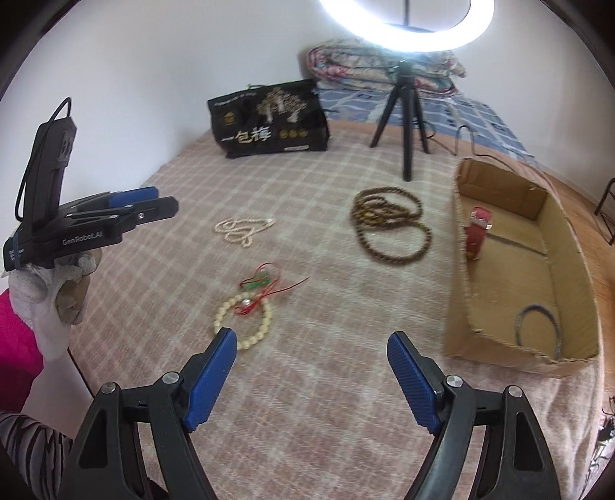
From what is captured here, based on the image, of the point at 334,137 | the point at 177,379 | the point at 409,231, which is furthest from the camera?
the point at 334,137

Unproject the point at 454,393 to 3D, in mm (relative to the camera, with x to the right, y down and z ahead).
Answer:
(50, 43, 62)

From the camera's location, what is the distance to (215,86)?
548mm

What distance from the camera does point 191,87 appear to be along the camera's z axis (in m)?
0.478

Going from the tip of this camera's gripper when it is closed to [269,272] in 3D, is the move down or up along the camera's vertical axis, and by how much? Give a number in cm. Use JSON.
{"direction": "up", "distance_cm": 3.1}

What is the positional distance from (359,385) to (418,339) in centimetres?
6.4

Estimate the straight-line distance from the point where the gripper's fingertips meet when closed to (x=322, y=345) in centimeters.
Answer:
7.1

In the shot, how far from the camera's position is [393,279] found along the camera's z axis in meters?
0.222

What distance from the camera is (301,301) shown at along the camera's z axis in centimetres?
22.1

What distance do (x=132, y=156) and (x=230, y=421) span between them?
614 millimetres

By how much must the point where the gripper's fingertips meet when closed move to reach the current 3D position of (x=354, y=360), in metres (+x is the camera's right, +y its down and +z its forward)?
(0.036, 0.039, 0.051)

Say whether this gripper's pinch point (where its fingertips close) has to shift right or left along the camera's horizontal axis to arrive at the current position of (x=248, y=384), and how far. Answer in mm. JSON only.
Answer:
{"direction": "left", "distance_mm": 52}

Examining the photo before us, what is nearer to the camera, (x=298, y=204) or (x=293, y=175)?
(x=298, y=204)

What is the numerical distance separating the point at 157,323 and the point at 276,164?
0.327 metres

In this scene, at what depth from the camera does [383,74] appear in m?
0.777

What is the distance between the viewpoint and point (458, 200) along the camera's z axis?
194 millimetres

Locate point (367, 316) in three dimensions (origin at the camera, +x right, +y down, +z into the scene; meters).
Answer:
(0.051, 0.044, 0.203)

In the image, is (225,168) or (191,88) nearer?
(225,168)

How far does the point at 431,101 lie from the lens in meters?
0.745

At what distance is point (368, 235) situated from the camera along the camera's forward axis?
0.262 metres

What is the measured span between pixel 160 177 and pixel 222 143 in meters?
0.189

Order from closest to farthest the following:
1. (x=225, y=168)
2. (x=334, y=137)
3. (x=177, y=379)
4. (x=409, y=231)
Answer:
1. (x=177, y=379)
2. (x=409, y=231)
3. (x=225, y=168)
4. (x=334, y=137)

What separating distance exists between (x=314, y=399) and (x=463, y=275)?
0.145m

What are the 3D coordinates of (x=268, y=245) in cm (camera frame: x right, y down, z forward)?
(-4.7, -2.5, 27.1)

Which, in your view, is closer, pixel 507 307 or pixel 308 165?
pixel 507 307

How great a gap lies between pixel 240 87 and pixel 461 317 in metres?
0.910

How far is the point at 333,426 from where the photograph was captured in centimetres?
14.9
